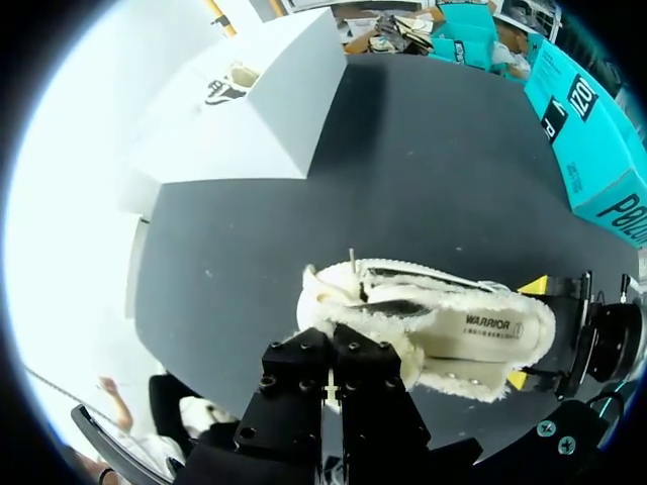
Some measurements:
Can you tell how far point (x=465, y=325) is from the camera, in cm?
15.5 centimetres.

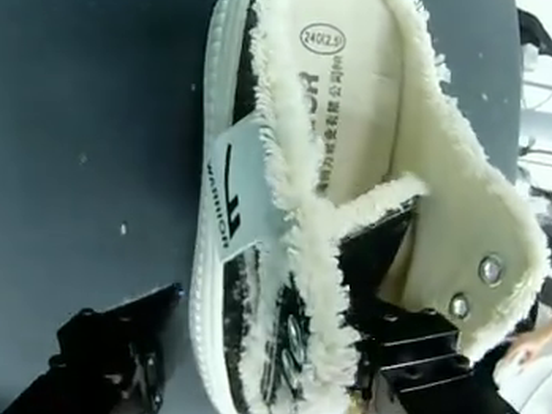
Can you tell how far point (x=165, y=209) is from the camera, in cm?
13.9 centimetres.

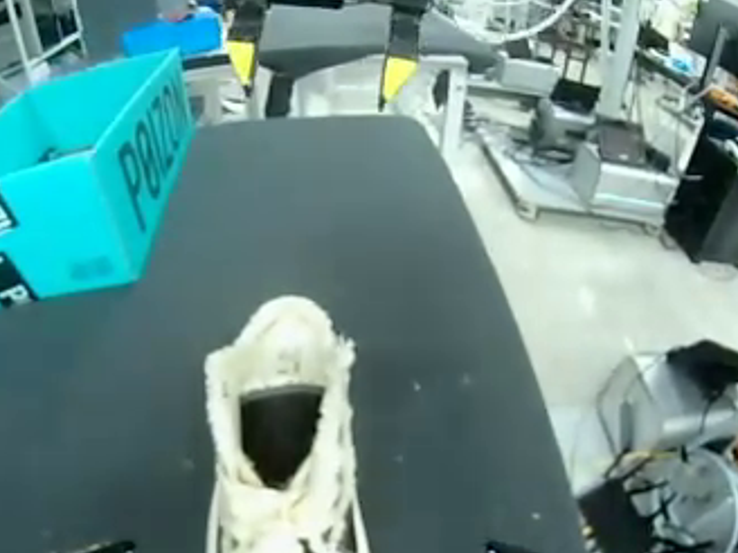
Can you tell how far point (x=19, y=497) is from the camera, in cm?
26.5 centimetres.

